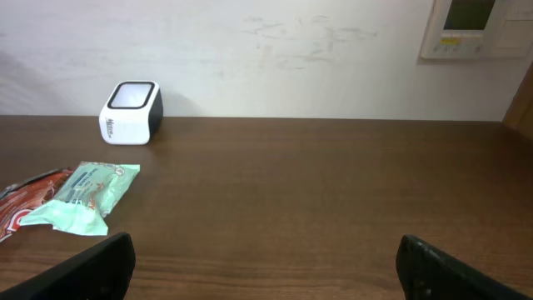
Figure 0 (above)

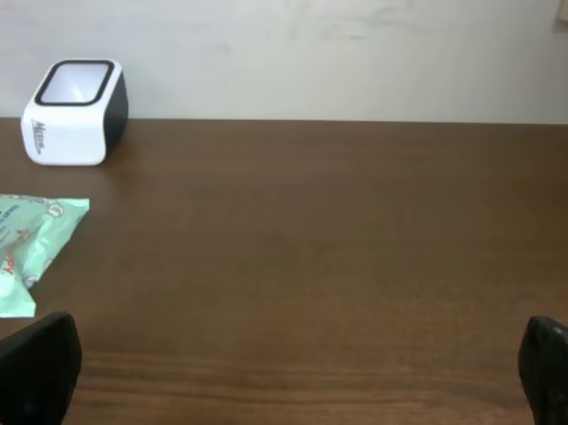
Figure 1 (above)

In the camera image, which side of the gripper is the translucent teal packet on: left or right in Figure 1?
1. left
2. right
1
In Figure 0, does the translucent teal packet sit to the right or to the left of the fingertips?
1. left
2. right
1
